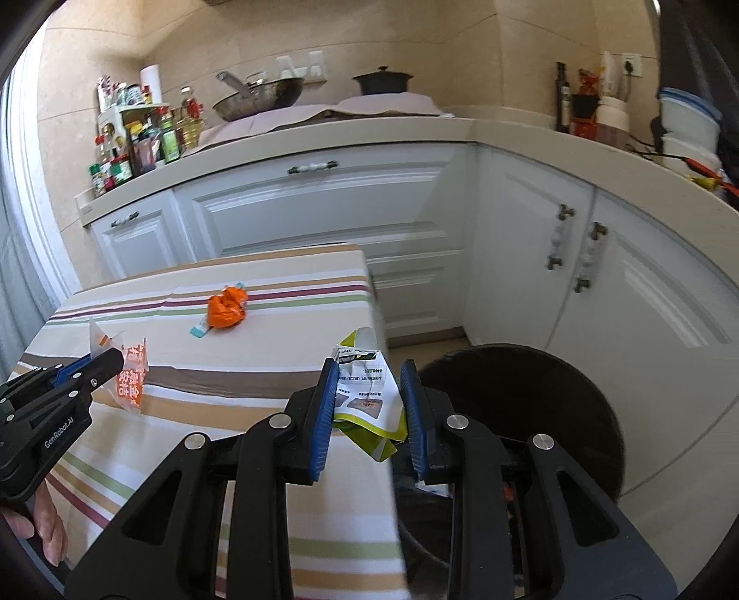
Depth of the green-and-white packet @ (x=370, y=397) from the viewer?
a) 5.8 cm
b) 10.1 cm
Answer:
b)
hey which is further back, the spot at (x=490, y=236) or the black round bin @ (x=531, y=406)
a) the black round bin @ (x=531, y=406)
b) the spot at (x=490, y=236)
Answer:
b)
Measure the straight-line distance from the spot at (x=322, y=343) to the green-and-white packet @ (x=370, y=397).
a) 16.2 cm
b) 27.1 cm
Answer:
a)
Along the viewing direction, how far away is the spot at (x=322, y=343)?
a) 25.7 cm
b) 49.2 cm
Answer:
a)
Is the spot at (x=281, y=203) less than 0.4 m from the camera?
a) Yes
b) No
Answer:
b)
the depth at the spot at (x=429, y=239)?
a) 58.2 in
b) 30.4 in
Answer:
b)
